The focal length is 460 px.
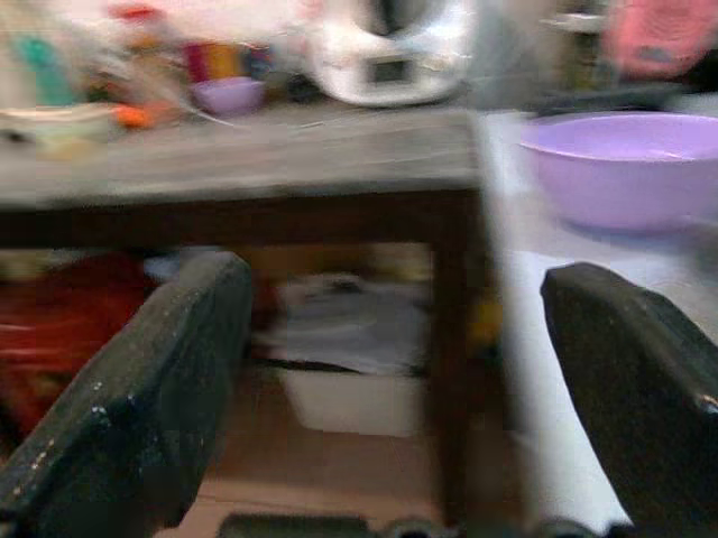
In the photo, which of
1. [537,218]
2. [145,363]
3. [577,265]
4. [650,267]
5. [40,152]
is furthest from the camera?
[40,152]

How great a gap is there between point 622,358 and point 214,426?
0.224 feet

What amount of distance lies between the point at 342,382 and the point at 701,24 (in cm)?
84.2

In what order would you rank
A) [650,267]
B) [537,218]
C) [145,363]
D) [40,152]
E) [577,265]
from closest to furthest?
[145,363], [577,265], [650,267], [537,218], [40,152]

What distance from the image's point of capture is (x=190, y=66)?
3.489 ft

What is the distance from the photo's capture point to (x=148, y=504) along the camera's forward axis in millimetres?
62

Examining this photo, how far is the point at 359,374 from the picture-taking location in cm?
93.7

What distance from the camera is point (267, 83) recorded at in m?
1.062

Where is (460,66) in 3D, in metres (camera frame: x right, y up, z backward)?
(0.176, 0.341, -0.791)

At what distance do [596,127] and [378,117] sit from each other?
470 mm

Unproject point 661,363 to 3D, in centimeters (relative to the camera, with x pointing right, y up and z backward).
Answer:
(4.3, -1.4, -6.4)

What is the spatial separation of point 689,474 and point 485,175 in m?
0.432

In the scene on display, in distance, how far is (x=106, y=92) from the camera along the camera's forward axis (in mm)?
1079

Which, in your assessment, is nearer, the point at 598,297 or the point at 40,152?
the point at 598,297

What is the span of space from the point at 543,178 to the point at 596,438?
0.834 ft

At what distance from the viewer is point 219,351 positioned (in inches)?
3.14

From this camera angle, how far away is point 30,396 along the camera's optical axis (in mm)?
895

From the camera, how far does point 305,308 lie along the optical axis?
1.056 m

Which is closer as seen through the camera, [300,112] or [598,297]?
[598,297]

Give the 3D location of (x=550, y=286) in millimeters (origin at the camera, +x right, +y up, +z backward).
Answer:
(41, -5, -99)

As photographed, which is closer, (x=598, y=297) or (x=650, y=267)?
(x=598, y=297)

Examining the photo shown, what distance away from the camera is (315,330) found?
984mm

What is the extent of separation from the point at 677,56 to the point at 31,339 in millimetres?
1160
